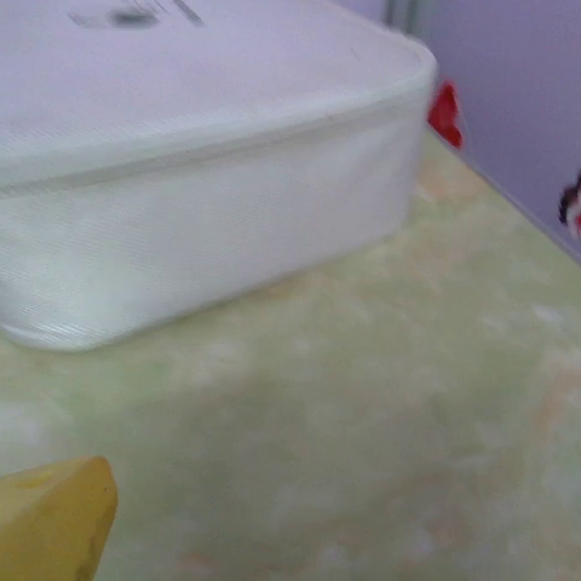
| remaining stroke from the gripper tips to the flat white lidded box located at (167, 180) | 10 cm |
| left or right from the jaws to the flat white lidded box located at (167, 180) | Left |
